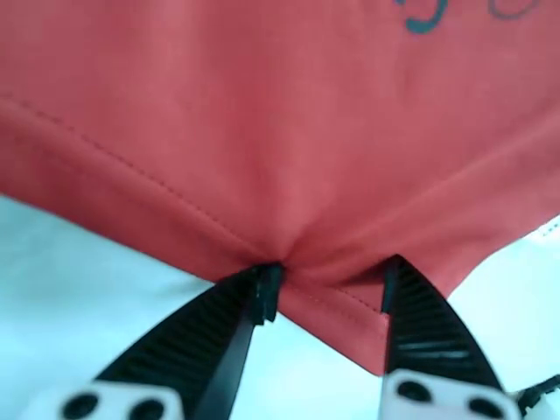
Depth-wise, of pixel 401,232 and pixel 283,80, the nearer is pixel 283,80.
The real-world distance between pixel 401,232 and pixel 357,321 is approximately 4.1cm.
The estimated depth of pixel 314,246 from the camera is 12.8cm.
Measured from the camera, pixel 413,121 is 11.2cm away.
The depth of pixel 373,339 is 15.2cm.
